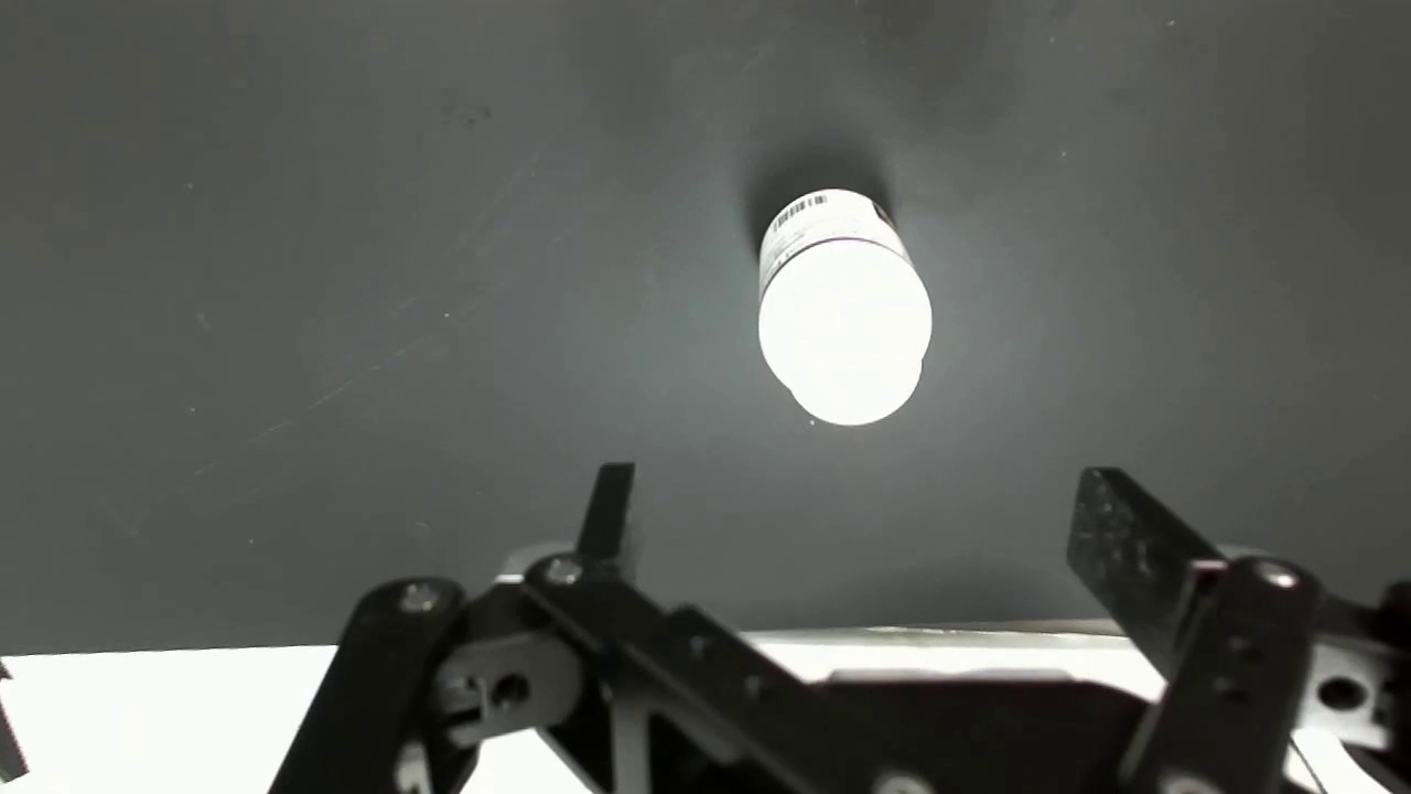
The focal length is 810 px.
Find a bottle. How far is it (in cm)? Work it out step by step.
Location: (844, 314)
Opposite edges: (760, 307), (930, 307)
Size in pixels = 930 - 760 = 170 px
Physical size ≈ 5.3 cm
Distance = focal length · physical size / size in pixels = 810 · 5.3 / 170 = 25.3 cm
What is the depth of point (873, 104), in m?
0.295
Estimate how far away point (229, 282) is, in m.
0.345
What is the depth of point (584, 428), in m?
0.372
